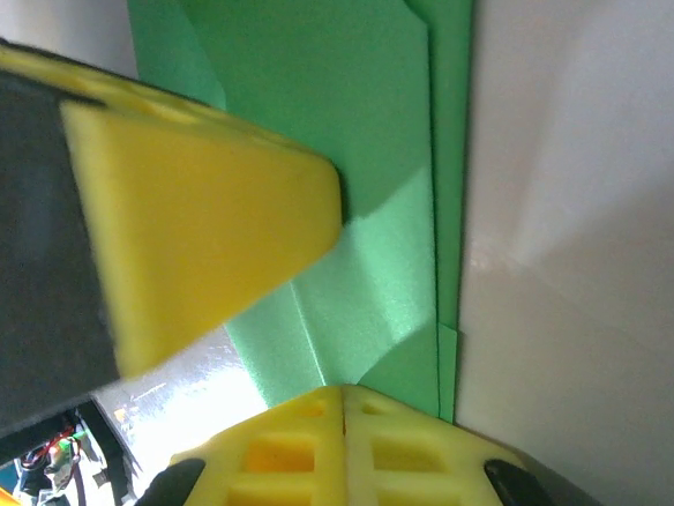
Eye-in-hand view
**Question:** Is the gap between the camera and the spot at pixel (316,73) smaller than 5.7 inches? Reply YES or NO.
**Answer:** YES.

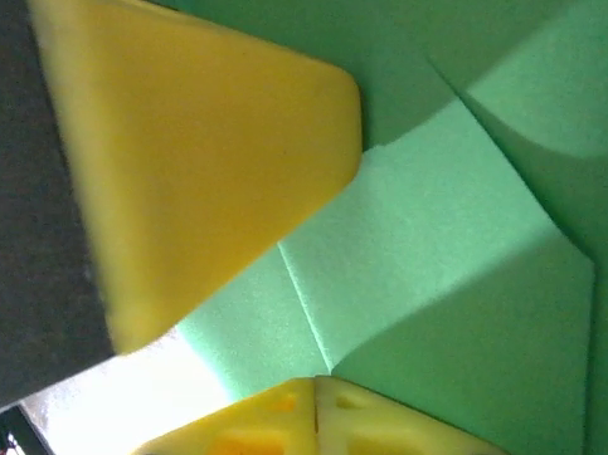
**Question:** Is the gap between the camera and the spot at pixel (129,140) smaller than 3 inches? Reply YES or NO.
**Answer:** YES.

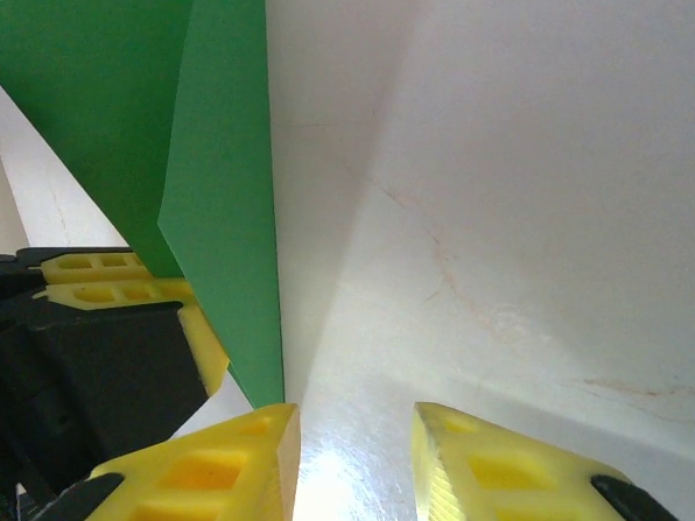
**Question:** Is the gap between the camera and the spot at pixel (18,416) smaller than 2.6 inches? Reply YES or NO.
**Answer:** NO.

